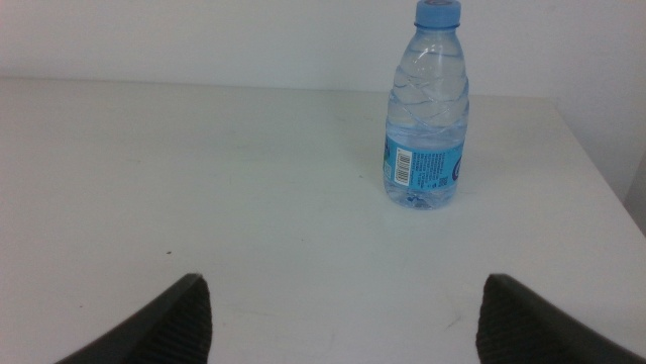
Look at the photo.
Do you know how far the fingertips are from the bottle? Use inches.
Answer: Roughly 9.6 in.
